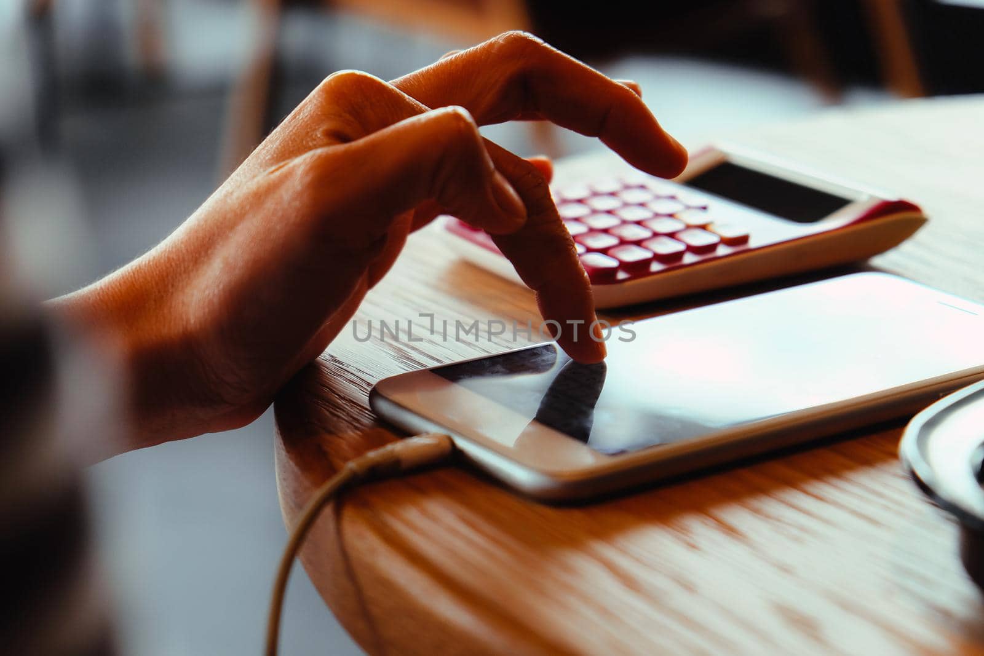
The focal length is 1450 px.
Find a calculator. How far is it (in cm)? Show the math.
Location: (706, 225)
Endpoints: (446, 233), (922, 213)
Apparent size = √((922 - 446)² + (233 - 213)²) = 476 px
Real size ≈ 13.0 cm
Distance = focal length · real size / apparent size = 1450 · 13.0 / 476 = 39.6 cm
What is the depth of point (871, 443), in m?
0.31
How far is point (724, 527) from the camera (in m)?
0.28
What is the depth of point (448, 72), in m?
0.37
